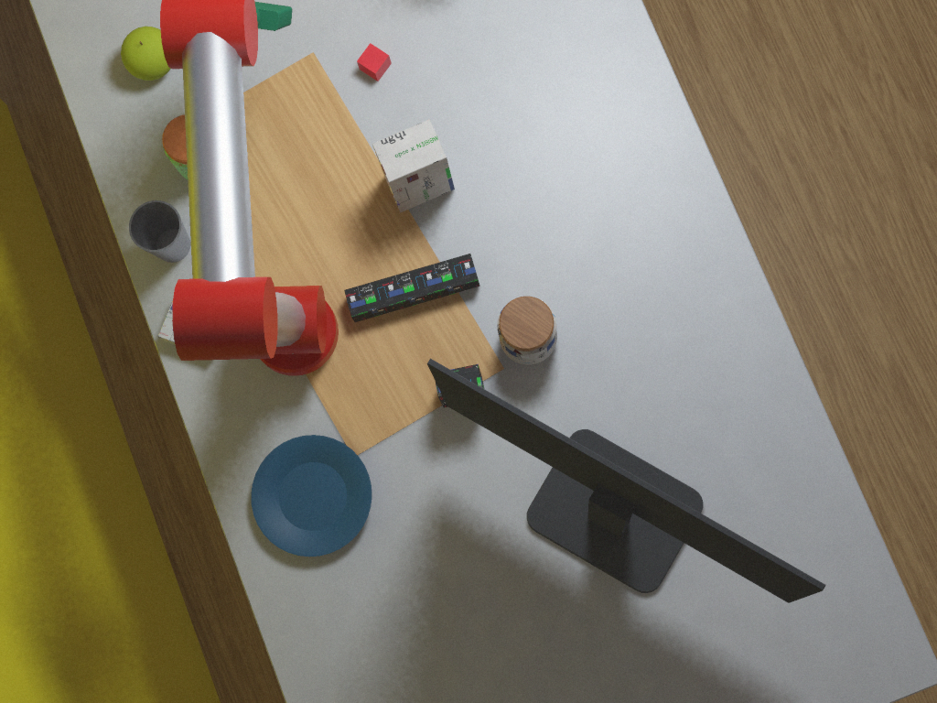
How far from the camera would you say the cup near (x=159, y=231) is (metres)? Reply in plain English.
Approximately 2.60 meters.
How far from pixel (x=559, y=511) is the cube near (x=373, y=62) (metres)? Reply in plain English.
Around 0.74 meters.
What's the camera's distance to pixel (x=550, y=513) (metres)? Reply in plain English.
Looks like 2.49 meters.
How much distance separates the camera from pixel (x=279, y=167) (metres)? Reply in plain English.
That's 2.62 meters.
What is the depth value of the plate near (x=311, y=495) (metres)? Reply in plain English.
2.52 meters from the camera.
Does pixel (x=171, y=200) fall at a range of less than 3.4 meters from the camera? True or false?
True
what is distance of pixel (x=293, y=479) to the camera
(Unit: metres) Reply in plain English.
2.53 meters or so.
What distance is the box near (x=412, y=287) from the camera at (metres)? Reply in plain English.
It's roughly 2.53 meters from the lens.
